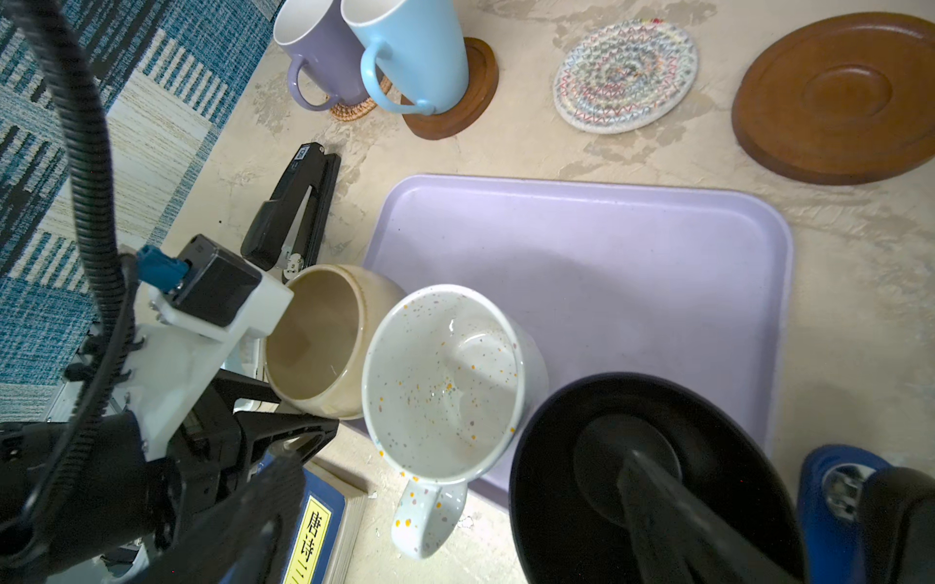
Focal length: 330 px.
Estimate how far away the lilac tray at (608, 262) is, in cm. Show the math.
Physical span ≈ 31.0 cm
Opposite edges: (378, 218), (783, 331)
Span in pixels = sqrt((783 - 378)^2 + (331 - 218)^2) = 420 px
Distance from the camera = focal length * physical span / span in pixels = 330 * 31.0 / 420 = 24.4 cm
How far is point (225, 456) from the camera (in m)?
0.16
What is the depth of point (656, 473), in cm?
8.2
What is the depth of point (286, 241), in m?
0.35
